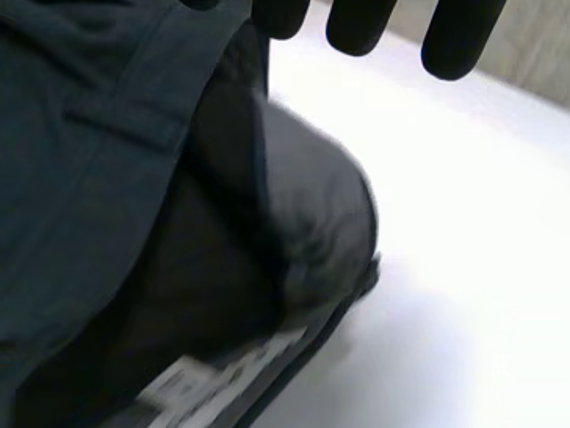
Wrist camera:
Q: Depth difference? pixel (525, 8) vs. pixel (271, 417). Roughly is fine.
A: Around 0.35 m
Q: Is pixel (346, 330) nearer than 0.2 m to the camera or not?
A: No
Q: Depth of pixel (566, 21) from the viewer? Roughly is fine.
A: Around 0.64 m
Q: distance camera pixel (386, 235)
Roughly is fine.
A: Around 0.43 m
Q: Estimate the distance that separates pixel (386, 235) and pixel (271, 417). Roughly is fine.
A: Around 0.17 m
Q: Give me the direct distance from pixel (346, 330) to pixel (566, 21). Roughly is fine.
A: Around 0.46 m
